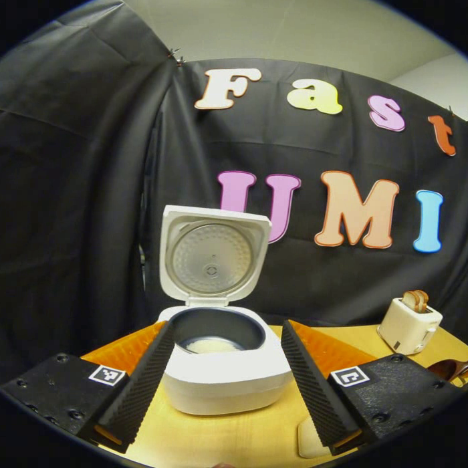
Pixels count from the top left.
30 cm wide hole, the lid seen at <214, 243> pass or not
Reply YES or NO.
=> YES
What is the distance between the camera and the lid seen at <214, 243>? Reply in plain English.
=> In camera coordinates, the lid seen at <214, 243> has a depth of 0.451 m.
